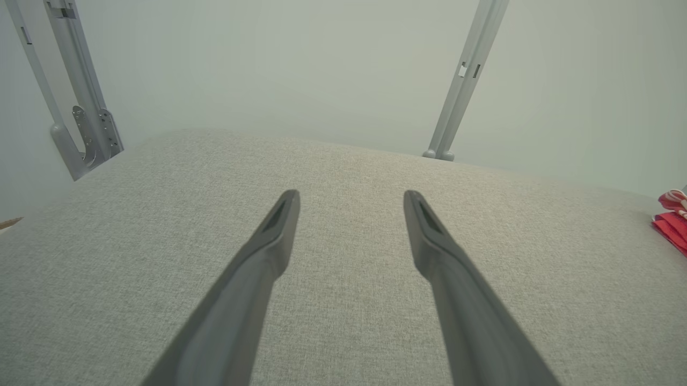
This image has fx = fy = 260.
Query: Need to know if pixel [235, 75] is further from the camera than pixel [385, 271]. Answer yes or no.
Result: yes
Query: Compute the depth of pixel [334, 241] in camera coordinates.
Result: 26.3 cm
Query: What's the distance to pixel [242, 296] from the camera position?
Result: 6.8 cm
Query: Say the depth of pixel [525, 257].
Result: 28.2 cm
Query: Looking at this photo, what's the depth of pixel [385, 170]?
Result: 39.5 cm
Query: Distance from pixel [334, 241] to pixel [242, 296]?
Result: 19.8 cm
